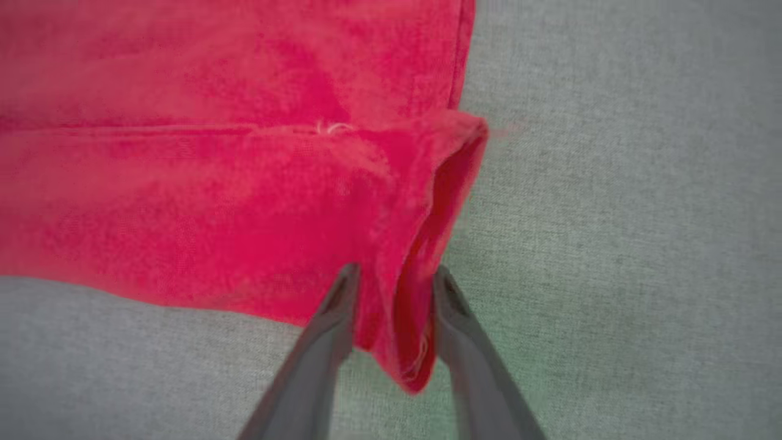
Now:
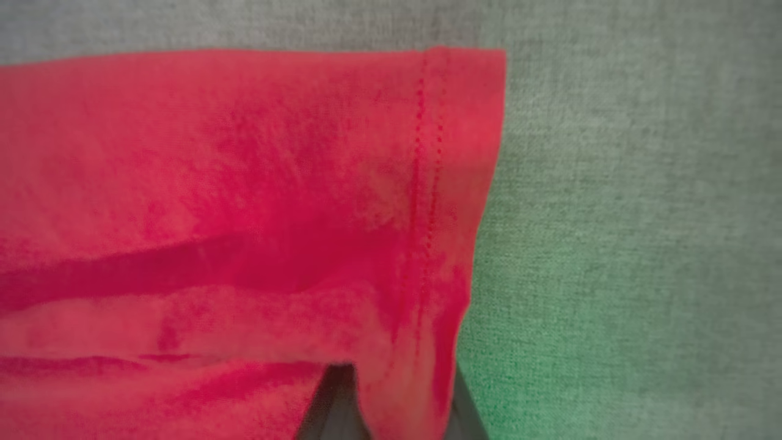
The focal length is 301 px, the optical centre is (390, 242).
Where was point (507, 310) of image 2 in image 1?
[487, 177]
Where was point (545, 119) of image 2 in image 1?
[509, 66]
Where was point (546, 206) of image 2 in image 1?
[511, 112]
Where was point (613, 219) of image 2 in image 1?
[550, 124]
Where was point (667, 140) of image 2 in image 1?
[575, 85]
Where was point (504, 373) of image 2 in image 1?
[485, 225]
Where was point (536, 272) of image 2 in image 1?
[506, 152]
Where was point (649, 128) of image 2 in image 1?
[565, 78]
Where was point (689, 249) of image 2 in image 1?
[597, 147]
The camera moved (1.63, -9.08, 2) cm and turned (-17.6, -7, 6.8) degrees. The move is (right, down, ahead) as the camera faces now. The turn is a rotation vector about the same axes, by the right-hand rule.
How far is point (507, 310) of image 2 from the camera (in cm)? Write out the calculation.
Match in image 1: (487, 177)
Lens distortion: small
With the camera's turn undone = (487, 177) rotated by (17.6, 7, -6.8) degrees = (530, 47)
Shift in y = 47 - 310 = -263 px
Pixels from centre = 47 - 242 = -195 px
Depth = (focal length * move down - pixels from centre * move ahead) / shift = (301 * (-9.08) - (-195) * 2) / (-263) = (-2733.08 - (-390)) / (-263) = -2343.08 / (-263) = 8.9 cm
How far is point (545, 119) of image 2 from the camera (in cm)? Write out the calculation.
Match in image 1: (509, 66)
Lens distortion: small
With the camera's turn undone = (509, 66) rotated by (17.6, 7, -6.8) degrees = (563, -134)
Shift in y = -134 - 119 = -253 px
Pixels from centre = -134 - 242 = -376 px
Depth = (focal length * move down - pixels from centre * move ahead) / shift = (301 * (-9.08) - (-376) * 2) / (-253) = (-2733.08 - (-752)) / (-253) = -1981.08 / (-253) = 7.8 cm
